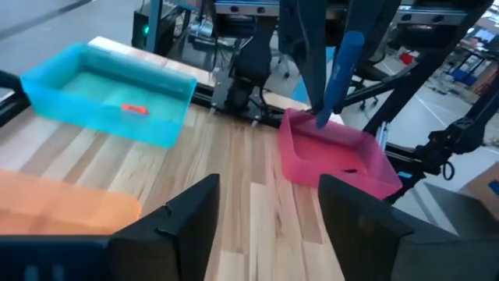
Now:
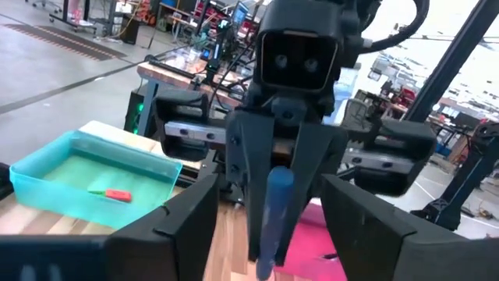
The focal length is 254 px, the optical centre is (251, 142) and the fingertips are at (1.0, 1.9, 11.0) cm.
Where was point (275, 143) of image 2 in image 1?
[326, 9]
